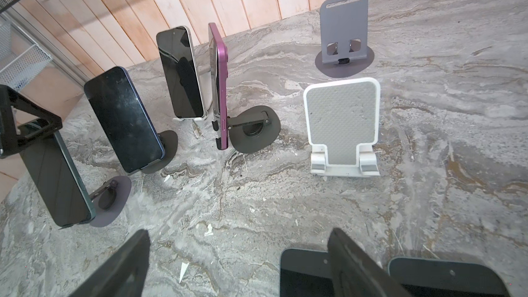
Along the hand's own axes, what displacement gets it to the purple phone at (221,85) in mm?
=> left 16 mm; up 21 mm; forward 154 mm
Determine whether the empty white stand at (340,119) is within 300 mm of the end-effector fingertips. Reply YES or NO.
=> YES
Would a move to the left bring the gripper in line with the empty grey stand at (344,33)? Reply YES or NO.
=> NO
Tell me the sideways distance I'd have to cover to line up with the blue phone at (123,119). I need it in mm.
=> left 171 mm
Identify whether the pale phone at (180,72) is left or right of the gripper in the image.
=> left
For the tool to point directly at the empty grey stand at (344,33), does it move up or down in the camera picture?
=> up
Tell me the along-axis distance from the gripper's tips to the empty grey stand at (344,33). I need it in mm.
=> 247 mm
Camera-to-blue phone at (123,119) range in mm?
=> 316 mm
